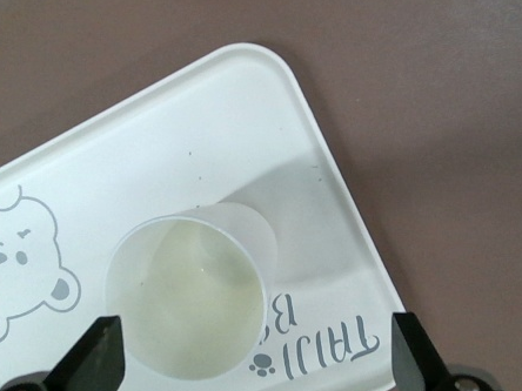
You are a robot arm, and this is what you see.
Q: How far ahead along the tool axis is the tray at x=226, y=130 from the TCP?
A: 11.8 cm
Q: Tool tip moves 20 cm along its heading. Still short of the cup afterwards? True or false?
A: False
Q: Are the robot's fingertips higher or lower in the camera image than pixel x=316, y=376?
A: Higher
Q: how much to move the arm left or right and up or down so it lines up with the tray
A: Left by 2.5 cm; up by 6.2 cm
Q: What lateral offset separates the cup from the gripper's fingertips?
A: Left by 4.5 cm
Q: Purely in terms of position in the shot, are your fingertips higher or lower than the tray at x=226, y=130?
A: Lower
